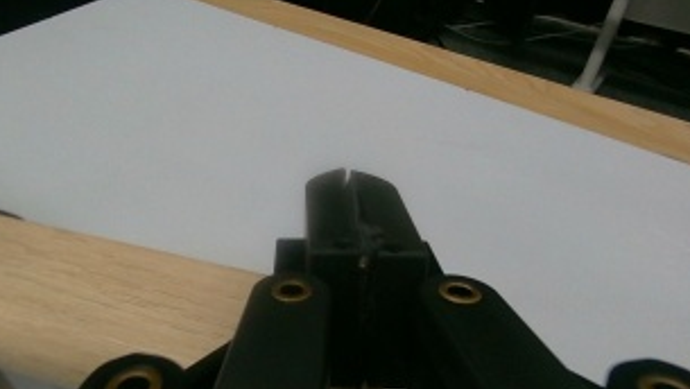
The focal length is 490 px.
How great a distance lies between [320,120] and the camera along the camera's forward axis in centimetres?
36.3

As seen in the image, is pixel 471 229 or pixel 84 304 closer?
pixel 84 304

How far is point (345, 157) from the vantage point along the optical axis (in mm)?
333

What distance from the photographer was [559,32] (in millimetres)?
1949

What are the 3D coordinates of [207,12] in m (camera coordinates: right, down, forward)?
(-0.145, -0.191, 0.501)

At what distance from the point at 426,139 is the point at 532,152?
7.2 centimetres

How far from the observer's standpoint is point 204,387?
0.06 metres

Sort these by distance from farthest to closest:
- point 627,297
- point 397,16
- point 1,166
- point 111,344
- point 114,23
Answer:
1. point 397,16
2. point 114,23
3. point 1,166
4. point 627,297
5. point 111,344

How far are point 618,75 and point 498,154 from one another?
1644 millimetres

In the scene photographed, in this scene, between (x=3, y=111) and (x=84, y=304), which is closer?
(x=84, y=304)

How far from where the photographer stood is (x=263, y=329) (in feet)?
0.21

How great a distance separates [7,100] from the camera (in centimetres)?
36.0

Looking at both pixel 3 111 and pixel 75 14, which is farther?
pixel 75 14

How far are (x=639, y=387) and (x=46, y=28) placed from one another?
0.55 m

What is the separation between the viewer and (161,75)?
399 millimetres

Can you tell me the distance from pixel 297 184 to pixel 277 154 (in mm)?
33

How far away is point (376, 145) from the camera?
1.128 feet

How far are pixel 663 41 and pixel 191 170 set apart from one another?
2040 millimetres

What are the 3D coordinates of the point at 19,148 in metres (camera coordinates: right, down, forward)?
(-0.224, -0.032, 0.317)

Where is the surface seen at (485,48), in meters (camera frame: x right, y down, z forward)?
(0.503, -0.530, 1.835)

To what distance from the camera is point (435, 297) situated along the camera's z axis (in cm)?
7.3

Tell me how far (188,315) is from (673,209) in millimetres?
321

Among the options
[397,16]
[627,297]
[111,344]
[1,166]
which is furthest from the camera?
[397,16]
